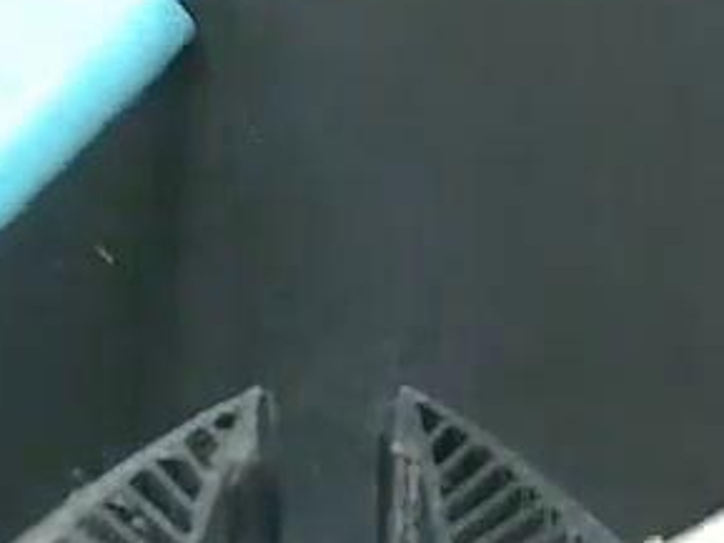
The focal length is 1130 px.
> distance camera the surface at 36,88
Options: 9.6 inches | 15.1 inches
9.6 inches
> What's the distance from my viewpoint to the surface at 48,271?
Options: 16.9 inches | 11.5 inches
11.5 inches
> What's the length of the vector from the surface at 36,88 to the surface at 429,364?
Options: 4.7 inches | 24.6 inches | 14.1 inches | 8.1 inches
4.7 inches
